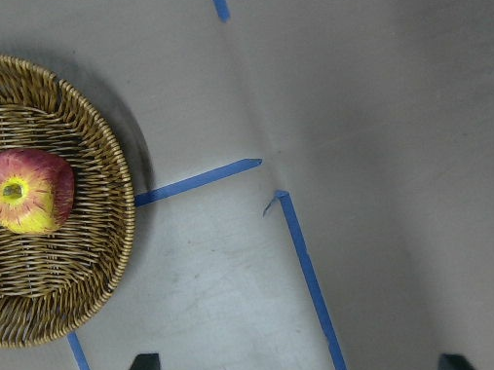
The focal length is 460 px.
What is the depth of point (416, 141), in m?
0.385
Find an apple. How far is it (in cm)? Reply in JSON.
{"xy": [25, 187], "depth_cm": 35.3}
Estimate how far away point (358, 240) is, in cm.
40.3
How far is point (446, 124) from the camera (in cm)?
38.1
